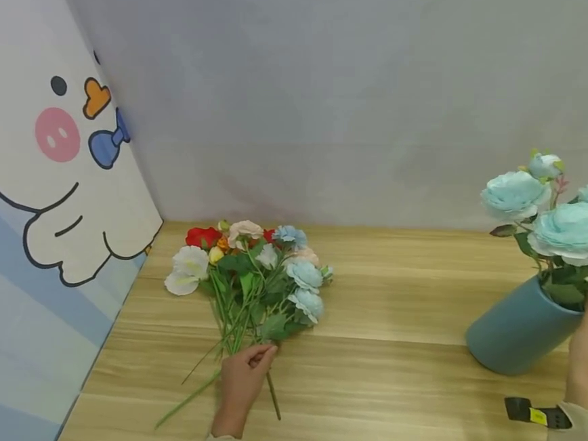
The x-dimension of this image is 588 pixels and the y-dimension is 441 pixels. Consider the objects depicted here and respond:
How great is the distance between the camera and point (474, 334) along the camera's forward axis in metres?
0.557

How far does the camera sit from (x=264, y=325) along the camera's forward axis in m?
0.591

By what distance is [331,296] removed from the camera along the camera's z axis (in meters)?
0.686

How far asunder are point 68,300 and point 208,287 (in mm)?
246

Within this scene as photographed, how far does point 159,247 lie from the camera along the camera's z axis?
78.4 centimetres

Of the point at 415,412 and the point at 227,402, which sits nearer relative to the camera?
the point at 227,402

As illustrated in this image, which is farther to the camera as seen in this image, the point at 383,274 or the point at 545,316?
the point at 383,274

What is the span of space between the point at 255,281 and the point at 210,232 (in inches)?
6.65

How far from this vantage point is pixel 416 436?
0.502 metres

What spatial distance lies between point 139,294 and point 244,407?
0.361 meters

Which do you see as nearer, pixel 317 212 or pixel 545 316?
pixel 545 316

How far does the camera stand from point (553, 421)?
1.252 feet

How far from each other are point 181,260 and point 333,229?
1.166 feet

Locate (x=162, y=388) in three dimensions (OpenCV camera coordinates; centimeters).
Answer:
(-21.6, 30.7, 55.1)

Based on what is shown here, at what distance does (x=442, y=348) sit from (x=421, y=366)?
5.4cm

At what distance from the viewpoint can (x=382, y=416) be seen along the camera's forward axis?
51.6 cm

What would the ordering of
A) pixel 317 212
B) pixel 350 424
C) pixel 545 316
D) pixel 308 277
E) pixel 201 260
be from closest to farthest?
pixel 545 316, pixel 350 424, pixel 308 277, pixel 201 260, pixel 317 212

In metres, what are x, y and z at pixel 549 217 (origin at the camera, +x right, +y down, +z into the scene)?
(0.281, -0.003, 0.398)

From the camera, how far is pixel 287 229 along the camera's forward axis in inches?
27.29

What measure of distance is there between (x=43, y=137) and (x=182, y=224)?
41.6 cm

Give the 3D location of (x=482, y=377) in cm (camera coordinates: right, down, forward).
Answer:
(29.9, 27.8, 56.5)

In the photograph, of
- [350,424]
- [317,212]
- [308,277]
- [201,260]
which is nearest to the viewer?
[350,424]

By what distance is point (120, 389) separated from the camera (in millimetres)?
552
